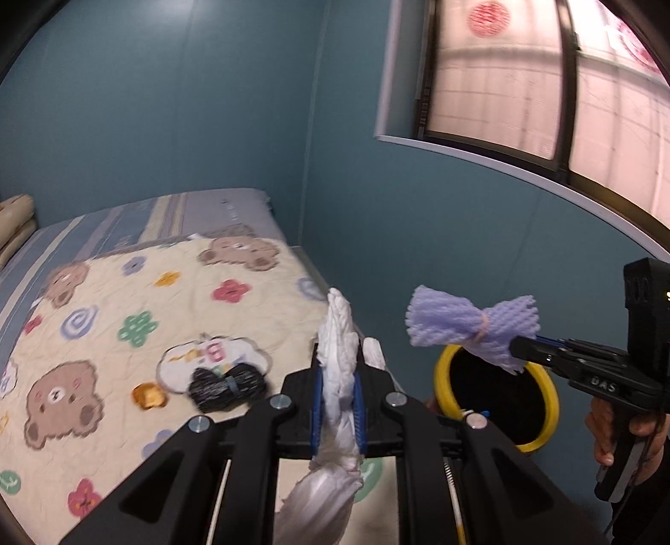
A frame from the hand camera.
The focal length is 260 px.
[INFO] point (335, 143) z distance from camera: 124.6 cm
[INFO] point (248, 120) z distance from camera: 135.7 cm
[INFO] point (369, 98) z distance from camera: 92.0 cm
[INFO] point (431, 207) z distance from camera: 73.0 cm
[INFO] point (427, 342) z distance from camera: 18.4 cm
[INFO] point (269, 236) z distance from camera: 90.1 cm
